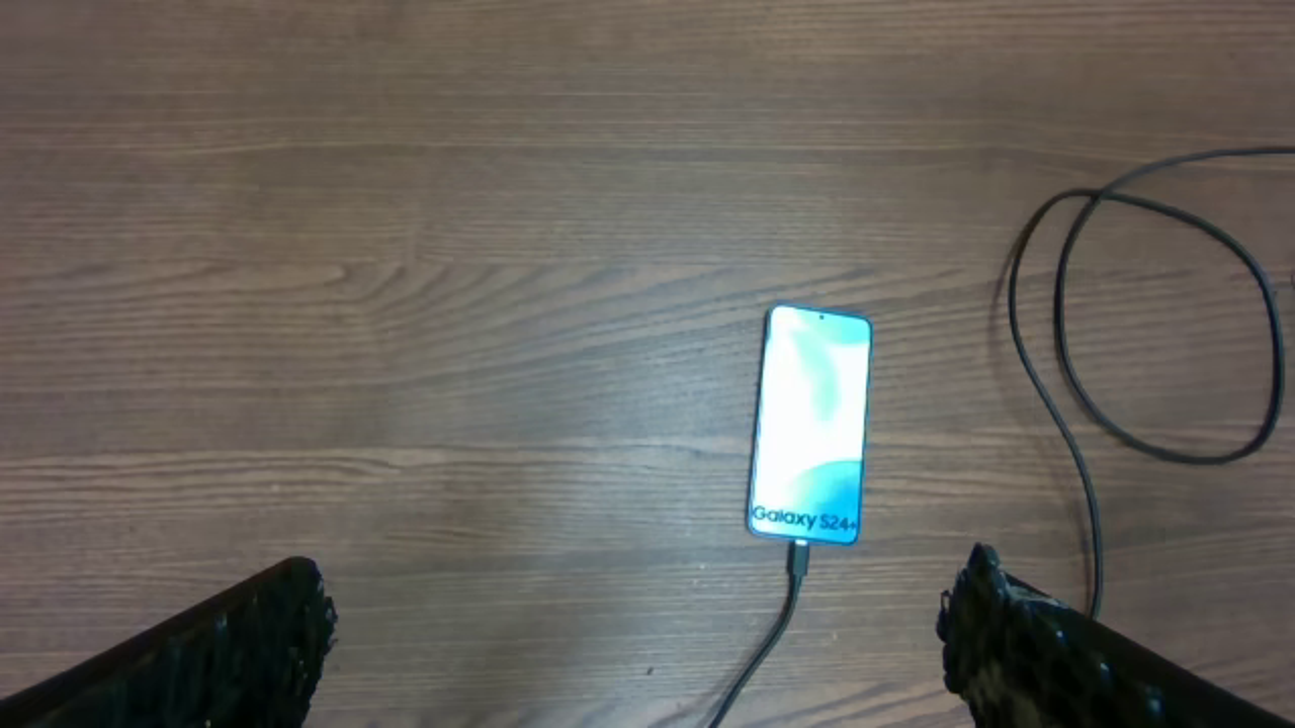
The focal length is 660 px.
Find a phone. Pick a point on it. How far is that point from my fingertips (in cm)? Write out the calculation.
Where the fingertips would meet: at (642, 597), depth ~ 9.5 cm
Phone: at (812, 417), depth ~ 44.7 cm
Ahead = object depth - fingertip depth = 44.7 - 9.5 = 35.2 cm
Right of the fingertips ~ 11.2 cm
Down from the fingertips ~ 0.2 cm
Distance = sqrt(ahead**2 + right**2 + down**2) = sqrt(35.2**2 + 11.2**2 + 0.2**2) = 36.9 cm
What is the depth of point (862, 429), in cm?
45.1
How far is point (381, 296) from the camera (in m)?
0.439
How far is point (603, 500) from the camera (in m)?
0.429
